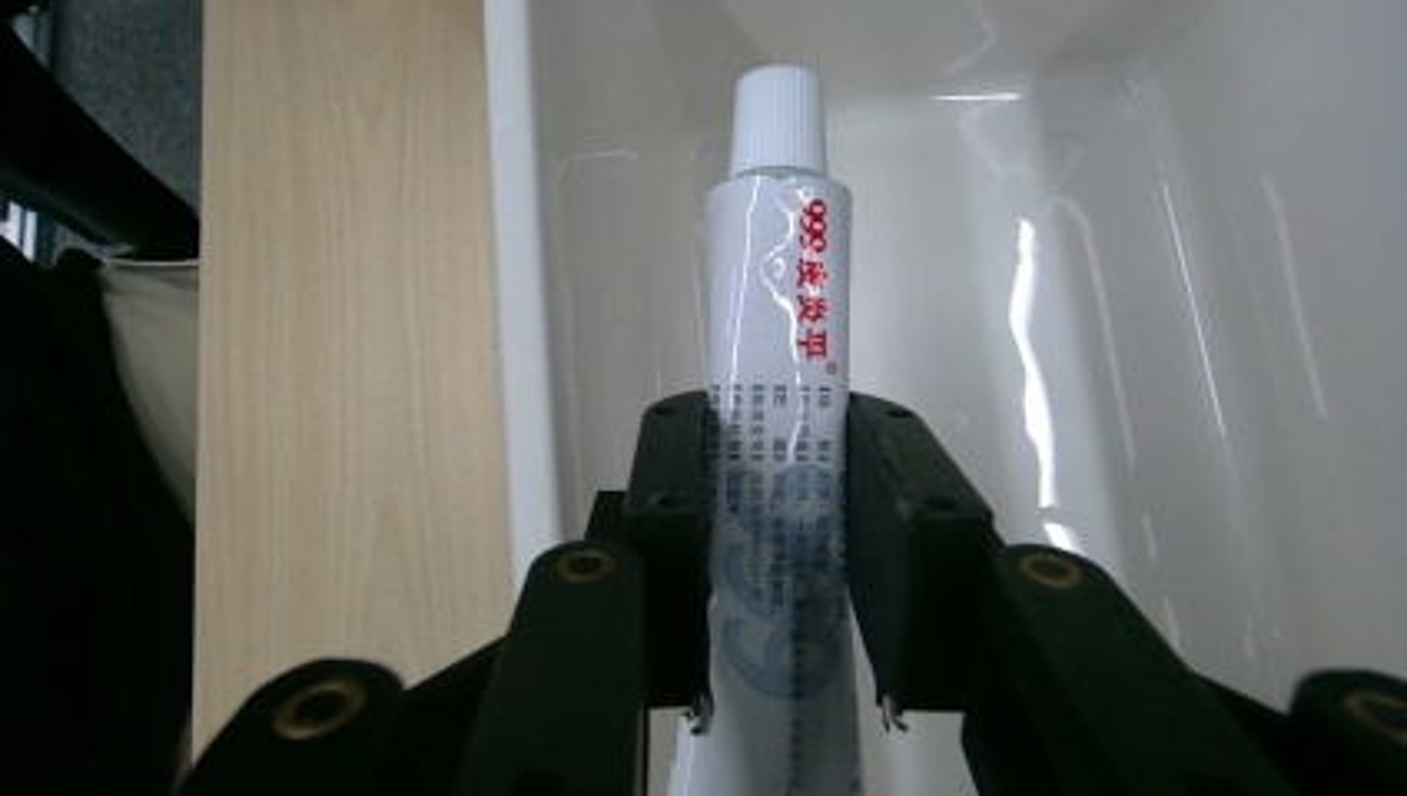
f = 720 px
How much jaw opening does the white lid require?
0.014 m.
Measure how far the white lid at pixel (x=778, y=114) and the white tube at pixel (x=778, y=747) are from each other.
0.091 m.
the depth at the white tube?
0.090 m.
